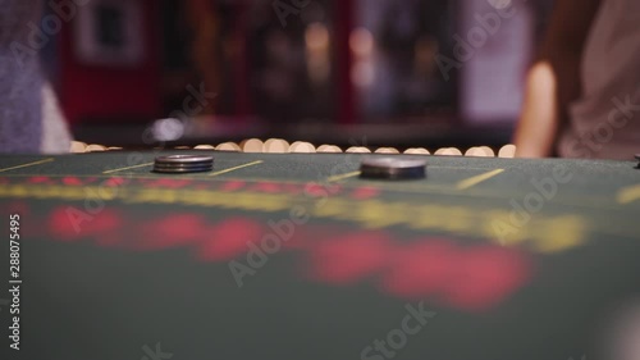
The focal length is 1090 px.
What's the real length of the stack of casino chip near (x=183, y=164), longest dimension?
Approximately 39 mm
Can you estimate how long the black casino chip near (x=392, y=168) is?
Approximately 41 mm
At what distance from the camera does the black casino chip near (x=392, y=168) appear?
Approximately 670 mm
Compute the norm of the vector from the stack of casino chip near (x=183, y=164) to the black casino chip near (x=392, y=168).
Approximately 146 mm
